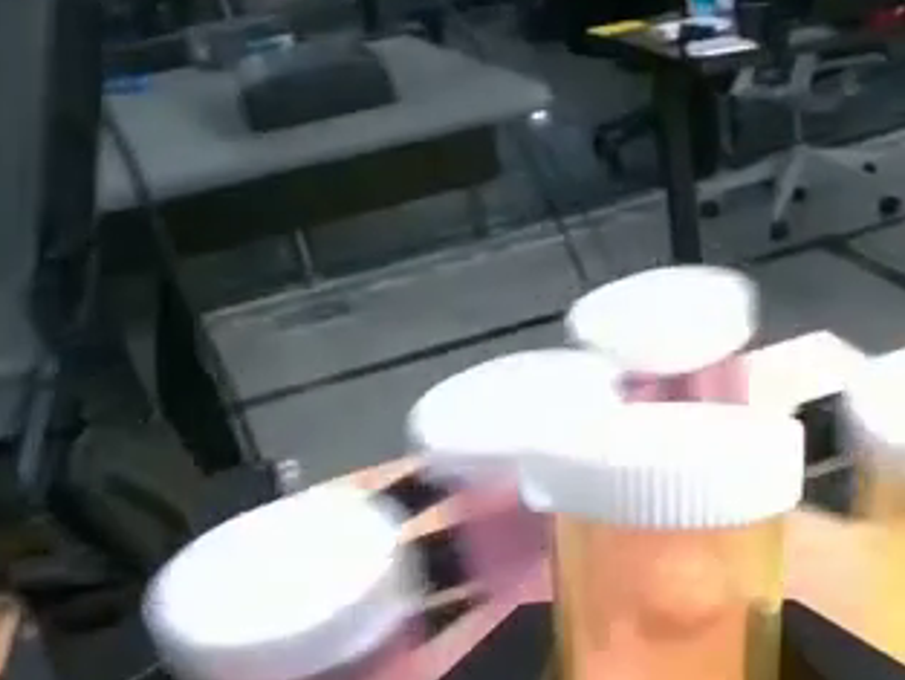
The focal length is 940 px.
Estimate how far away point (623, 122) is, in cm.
343.8
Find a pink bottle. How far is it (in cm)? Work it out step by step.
Pixel: (669, 319)
Edge pixels: (571, 334), (753, 334)
Size in the image = 753 - 571 = 182 px
Physical size ≈ 2.8 cm
Depth = focal length · physical size / size in the image = 940 · 2.8 / 182 = 14.5 cm
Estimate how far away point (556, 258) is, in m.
3.222
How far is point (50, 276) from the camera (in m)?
0.307
